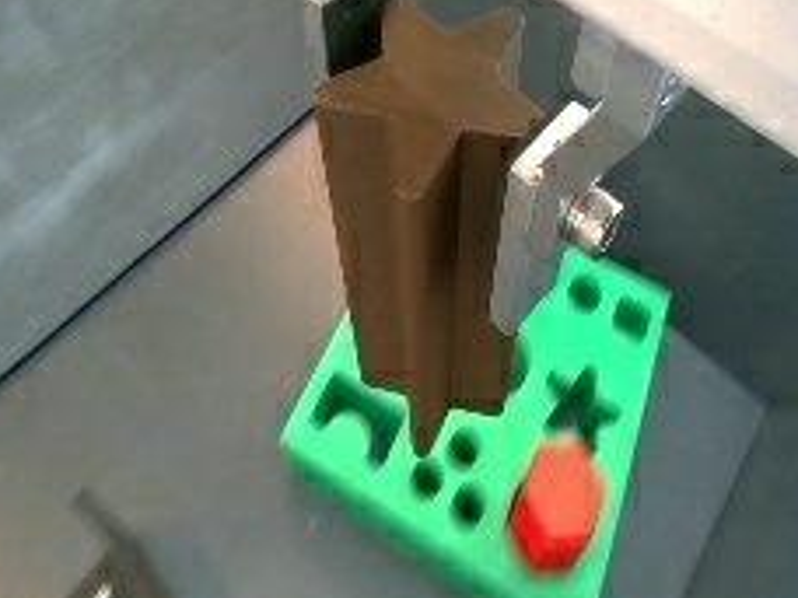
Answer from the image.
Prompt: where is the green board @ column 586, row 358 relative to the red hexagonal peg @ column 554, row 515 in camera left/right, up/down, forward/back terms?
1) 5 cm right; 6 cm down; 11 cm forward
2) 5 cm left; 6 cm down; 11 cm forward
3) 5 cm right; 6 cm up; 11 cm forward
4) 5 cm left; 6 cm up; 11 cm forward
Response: 3

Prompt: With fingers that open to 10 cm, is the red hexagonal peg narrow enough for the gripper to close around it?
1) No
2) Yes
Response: 2

